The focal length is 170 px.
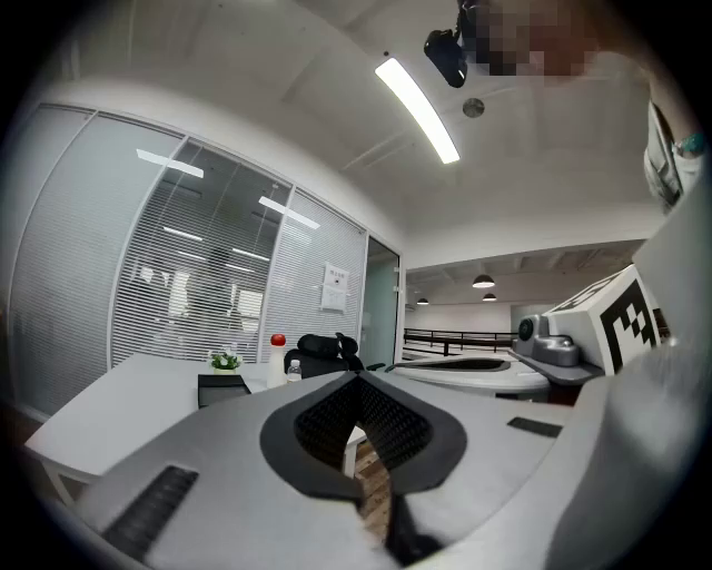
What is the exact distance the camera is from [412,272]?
302.7 cm

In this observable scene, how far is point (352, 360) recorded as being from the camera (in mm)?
1266

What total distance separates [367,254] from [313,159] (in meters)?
1.484

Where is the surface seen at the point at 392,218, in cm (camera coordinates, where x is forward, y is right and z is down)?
(291.1, 62.1, -122.4)

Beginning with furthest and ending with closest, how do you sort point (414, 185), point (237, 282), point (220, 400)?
point (414, 185)
point (237, 282)
point (220, 400)

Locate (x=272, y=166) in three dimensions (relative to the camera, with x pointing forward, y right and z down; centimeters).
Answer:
(138.3, -87.5, -121.3)

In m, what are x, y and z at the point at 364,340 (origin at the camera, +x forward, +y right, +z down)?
(2.262, 0.086, 0.759)

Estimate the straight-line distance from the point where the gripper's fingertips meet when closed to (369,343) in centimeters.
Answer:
236.2

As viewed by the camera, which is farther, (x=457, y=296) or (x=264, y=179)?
(x=457, y=296)

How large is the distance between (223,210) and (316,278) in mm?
1051

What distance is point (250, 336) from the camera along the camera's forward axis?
45.75 inches

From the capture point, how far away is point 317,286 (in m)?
1.689

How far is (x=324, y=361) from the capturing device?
111.1cm

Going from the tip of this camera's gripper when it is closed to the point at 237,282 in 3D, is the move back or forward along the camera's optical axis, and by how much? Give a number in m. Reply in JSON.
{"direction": "forward", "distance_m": 1.029}

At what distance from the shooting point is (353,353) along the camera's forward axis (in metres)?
1.317

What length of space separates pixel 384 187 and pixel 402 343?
9.293ft

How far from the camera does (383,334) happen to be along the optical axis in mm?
2564

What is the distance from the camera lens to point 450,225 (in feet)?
8.476

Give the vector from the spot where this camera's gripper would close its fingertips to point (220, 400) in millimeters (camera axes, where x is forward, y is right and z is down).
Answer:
(321, -502, 360)

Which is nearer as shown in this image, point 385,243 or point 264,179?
point 264,179

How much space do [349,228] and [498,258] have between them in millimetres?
2174

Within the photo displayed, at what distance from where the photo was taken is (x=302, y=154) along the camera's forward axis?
1.648 m

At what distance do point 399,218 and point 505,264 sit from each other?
293.3 centimetres

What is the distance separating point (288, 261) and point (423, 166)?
269.9 centimetres

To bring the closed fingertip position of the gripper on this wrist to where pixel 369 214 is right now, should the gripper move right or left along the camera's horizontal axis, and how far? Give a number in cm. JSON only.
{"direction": "right", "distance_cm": 17.1}

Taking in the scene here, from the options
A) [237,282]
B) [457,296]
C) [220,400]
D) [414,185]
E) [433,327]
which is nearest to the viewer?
[220,400]

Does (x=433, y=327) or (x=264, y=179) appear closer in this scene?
(x=264, y=179)
